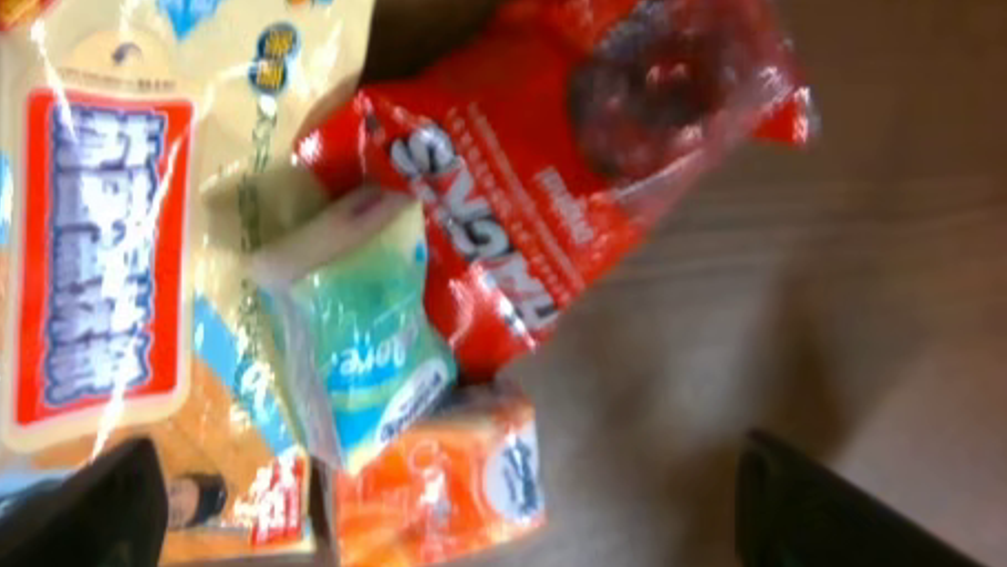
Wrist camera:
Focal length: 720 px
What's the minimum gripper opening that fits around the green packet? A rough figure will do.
4cm
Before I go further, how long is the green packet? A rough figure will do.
7cm
